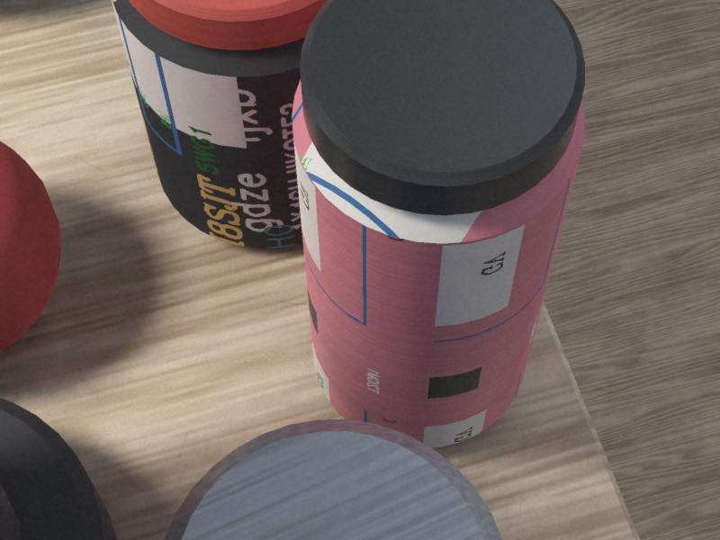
Quick check: how far is the surface at column 334, row 337 from the jar at column 433, row 201? [m] No need to be exact. Answer in JSON. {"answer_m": 0.08}
Judging from the image, how far is the surface at column 175, row 22 from the surface at column 553, row 226? [m] No need to be exact. Answer in JSON. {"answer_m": 0.11}
Range to the surface at column 334, row 337? [m] No need to be exact. Answer in JSON. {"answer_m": 0.33}
